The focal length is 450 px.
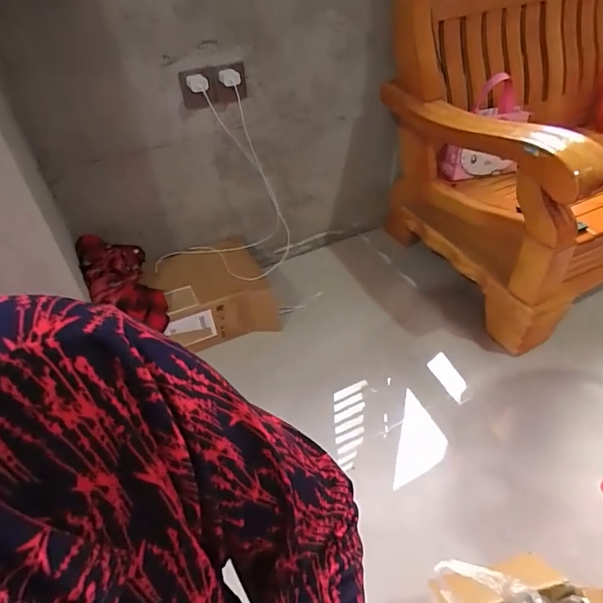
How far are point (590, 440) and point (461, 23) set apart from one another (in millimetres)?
1458

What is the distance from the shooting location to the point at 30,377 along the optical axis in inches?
6.29

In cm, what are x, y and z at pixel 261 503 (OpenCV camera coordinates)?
(-2.3, 11.6, 25.6)

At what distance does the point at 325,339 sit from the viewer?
146.6 cm

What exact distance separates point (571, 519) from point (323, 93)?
1322 mm

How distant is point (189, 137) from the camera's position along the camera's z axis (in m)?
1.135

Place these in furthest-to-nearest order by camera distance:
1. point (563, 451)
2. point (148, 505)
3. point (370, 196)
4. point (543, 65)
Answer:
point (543, 65) → point (370, 196) → point (563, 451) → point (148, 505)

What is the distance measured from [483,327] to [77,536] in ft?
4.338

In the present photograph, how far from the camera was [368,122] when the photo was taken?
143.5cm

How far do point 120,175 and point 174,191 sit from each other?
0.485ft

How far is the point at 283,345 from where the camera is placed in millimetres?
1458

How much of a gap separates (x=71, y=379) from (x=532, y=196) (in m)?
1.181

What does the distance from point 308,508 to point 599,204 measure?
1.346 meters

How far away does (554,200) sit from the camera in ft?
3.343

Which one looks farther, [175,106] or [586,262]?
[586,262]

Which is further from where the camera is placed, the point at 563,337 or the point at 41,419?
the point at 563,337

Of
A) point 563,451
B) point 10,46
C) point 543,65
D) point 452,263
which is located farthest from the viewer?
point 543,65

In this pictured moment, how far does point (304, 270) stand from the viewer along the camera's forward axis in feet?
5.161

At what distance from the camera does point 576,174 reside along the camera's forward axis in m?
0.950

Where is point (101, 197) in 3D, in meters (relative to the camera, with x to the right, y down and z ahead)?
(-0.505, -0.263, 1.124)

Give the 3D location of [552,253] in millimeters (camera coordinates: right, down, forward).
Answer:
(630, -120, 1116)

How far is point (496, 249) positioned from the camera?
126.5cm

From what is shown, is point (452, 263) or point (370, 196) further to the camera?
point (370, 196)
